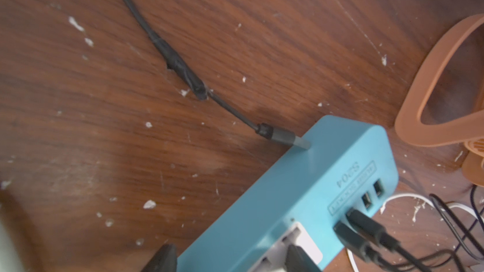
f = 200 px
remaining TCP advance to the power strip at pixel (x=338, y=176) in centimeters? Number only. 1.5
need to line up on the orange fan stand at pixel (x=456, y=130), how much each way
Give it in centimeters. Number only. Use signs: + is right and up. 14.0, 3.5
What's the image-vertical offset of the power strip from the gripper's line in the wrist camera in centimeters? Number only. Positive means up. 2.6
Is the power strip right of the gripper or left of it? right
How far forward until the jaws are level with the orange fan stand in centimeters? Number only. 4.4
